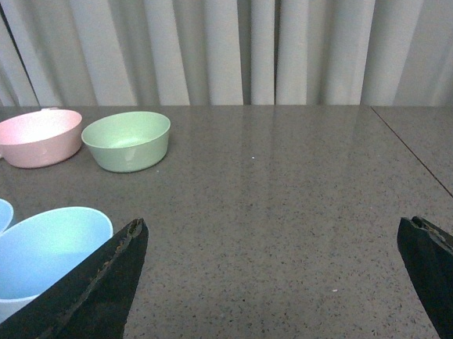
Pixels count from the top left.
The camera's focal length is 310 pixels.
Query: Range to the green bowl at pixel (116, 151)?
Result: 384mm
Query: gripper pushed 500mm where it points... still short of the pink bowl at pixel (30, 149)? Yes or no?
Result: no
Query: How far apart sideways are the gripper tips and the green bowl at pixel (116, 151), and in what direction?
Result: left 161mm
Query: So is the pink bowl at pixel (30, 149) left of the fingers, or right of them?
Result: left
